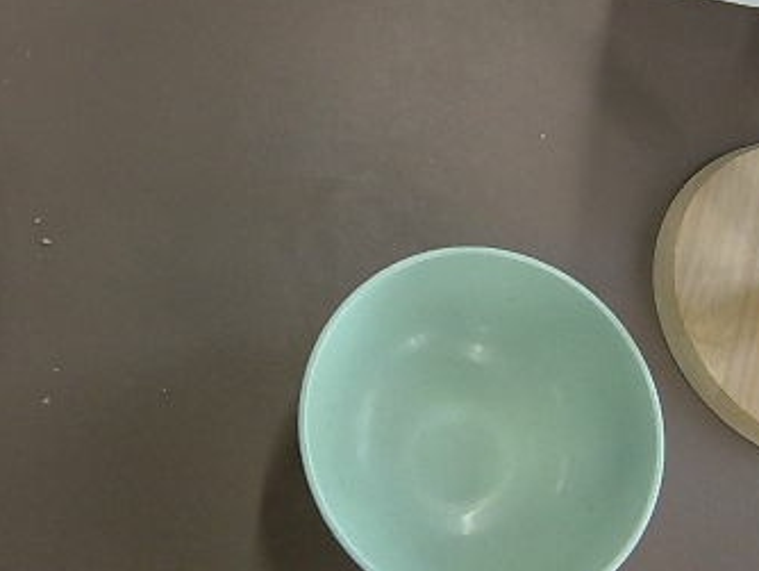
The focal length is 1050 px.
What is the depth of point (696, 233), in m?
0.47
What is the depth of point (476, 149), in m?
0.48
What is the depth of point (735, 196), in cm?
47.7
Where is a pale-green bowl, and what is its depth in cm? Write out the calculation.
Position in the image: (480, 424)
Opposite edges: (301, 434), (662, 434)
Span in pixels = 662 - 301 = 361 px
Physical span ≈ 13.3 cm
Depth = focal length × physical span / span in pixels = 1050 × 13.3 / 361 = 38.7 cm
